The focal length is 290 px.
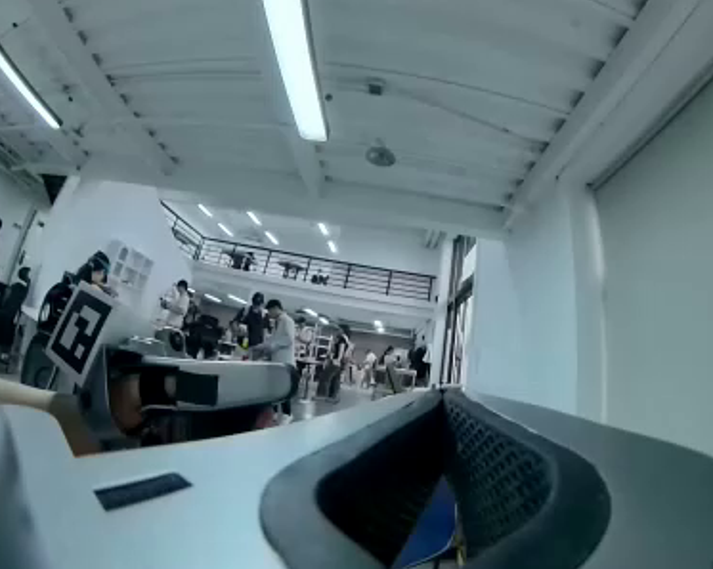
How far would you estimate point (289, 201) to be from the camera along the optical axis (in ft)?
9.233

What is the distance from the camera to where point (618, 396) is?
1.028 m

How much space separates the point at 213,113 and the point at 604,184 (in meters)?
3.017

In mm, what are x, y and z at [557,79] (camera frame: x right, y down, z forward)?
(1041, -1152, 1086)

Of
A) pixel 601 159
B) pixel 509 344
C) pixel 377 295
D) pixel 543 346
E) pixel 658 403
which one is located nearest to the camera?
pixel 658 403

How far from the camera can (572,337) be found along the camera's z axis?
1274mm

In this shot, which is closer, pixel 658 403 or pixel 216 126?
pixel 658 403

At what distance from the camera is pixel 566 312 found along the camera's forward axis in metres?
1.366

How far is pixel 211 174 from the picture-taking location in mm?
3041

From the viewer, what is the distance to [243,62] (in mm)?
1624

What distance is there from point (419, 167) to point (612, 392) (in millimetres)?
2128

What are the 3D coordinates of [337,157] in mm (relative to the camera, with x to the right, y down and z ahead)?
(-201, -1083, 2395)

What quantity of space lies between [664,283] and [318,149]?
2573 mm

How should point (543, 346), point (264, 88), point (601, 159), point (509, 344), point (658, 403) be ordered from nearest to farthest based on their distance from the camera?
point (658, 403) → point (601, 159) → point (543, 346) → point (264, 88) → point (509, 344)

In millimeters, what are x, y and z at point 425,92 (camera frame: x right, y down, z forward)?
(364, -1181, 1509)

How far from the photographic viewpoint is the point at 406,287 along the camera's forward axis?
12.978 ft

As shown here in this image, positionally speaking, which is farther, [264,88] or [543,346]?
[264,88]

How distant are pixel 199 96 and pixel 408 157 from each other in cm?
177.1

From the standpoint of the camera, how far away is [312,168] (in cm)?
243.0

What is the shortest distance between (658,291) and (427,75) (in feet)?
5.600

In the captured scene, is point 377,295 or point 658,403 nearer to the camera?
point 658,403

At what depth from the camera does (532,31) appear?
90.9cm

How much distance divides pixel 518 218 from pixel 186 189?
347.6cm
